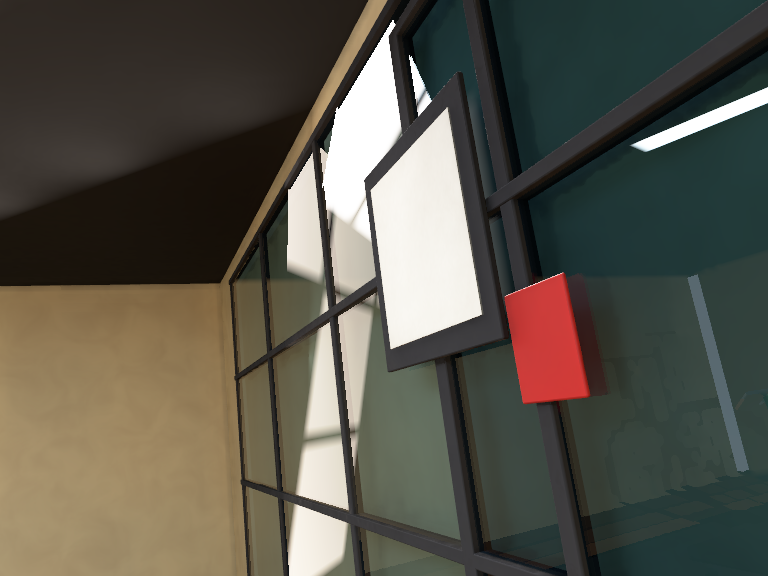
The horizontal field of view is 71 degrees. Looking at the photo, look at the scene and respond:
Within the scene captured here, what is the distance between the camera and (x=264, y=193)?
399.7cm

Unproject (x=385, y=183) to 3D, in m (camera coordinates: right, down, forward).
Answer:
(0.005, -0.344, 1.785)

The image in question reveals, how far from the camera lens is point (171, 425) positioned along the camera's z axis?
18.487ft

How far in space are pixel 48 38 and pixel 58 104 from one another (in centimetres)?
50.0

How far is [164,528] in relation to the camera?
17.624 ft

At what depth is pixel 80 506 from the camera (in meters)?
5.140

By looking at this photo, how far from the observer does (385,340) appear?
5.961 ft

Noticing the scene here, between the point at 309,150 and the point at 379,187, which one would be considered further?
the point at 309,150

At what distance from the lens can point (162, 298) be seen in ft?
19.427

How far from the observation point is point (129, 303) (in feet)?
18.941

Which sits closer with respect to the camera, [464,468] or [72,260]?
[464,468]

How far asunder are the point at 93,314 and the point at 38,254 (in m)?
1.125

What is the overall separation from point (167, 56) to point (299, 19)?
63.7 cm

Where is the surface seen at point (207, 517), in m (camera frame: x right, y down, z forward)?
(-1.807, 2.350, 5.550)

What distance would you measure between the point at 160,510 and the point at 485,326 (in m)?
5.234

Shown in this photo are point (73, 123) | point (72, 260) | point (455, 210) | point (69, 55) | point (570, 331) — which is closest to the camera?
point (570, 331)

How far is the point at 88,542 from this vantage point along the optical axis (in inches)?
200.53

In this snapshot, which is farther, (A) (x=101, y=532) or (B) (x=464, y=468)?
(A) (x=101, y=532)

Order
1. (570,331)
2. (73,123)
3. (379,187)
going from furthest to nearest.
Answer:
(73,123), (379,187), (570,331)

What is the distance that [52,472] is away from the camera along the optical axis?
16.798 feet

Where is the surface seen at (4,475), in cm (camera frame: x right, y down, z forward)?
(-347.8, 171.8, 496.8)

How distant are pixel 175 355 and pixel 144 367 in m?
0.324

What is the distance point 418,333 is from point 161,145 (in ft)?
7.634
